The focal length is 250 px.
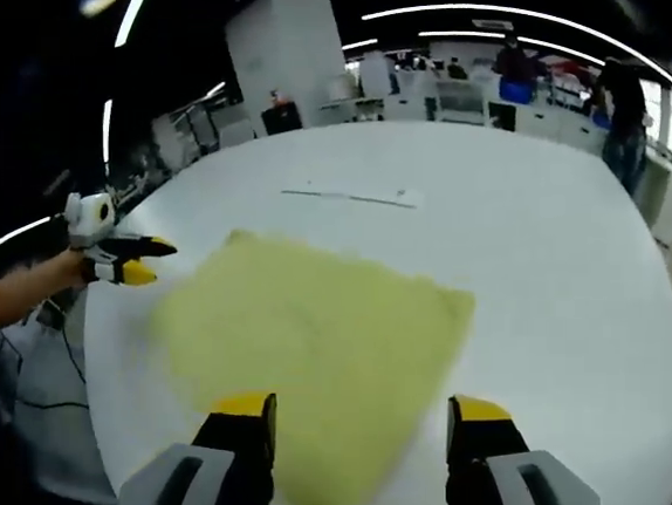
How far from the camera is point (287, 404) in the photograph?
164mm

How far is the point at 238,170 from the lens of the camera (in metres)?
0.806

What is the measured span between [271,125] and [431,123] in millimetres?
2290

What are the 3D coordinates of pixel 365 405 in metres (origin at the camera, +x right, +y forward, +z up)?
(0.020, 0.149, -0.107)

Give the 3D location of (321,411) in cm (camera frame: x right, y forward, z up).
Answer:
(-1.3, 15.3, -11.5)

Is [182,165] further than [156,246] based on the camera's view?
Yes

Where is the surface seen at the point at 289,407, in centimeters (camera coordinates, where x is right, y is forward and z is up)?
(-3.8, 16.1, -11.7)

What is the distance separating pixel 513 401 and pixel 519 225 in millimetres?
226

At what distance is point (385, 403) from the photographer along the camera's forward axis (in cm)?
14.6

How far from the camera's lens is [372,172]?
0.461 metres

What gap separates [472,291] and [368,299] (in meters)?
0.099

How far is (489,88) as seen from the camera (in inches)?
53.17

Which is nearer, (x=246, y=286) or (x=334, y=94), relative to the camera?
(x=246, y=286)

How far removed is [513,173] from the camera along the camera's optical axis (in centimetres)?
36.6

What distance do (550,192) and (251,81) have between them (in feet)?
10.852

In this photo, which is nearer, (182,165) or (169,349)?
(169,349)

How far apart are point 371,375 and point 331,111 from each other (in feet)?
10.133

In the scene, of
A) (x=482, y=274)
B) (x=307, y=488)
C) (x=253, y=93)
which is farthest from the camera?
(x=253, y=93)

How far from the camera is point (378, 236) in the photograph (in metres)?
0.298

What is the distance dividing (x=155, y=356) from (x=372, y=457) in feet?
0.921

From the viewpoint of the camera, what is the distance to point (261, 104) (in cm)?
258.4

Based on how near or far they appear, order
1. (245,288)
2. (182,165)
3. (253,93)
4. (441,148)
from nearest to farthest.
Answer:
(245,288), (441,148), (253,93), (182,165)

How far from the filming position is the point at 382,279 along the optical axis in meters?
0.240
